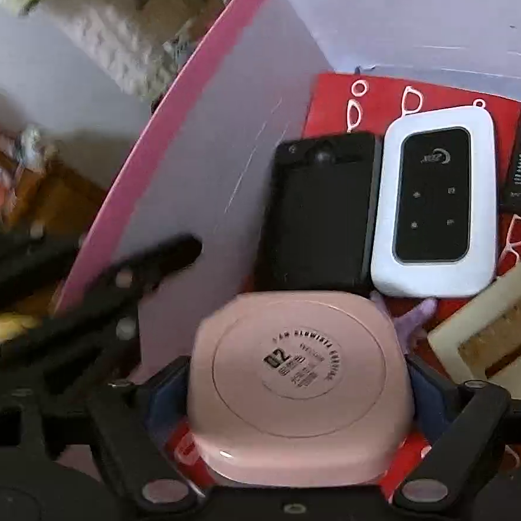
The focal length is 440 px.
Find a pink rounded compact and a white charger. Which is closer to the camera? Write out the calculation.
Pink rounded compact: at (298, 382), depth ≈ 11.6 cm
White charger: at (435, 222), depth ≈ 19.4 cm
Depths: 11.6 < 19.4
Closer to the camera: pink rounded compact
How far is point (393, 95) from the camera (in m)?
0.234
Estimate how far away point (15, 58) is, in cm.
101.4
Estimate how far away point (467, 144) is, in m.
0.196
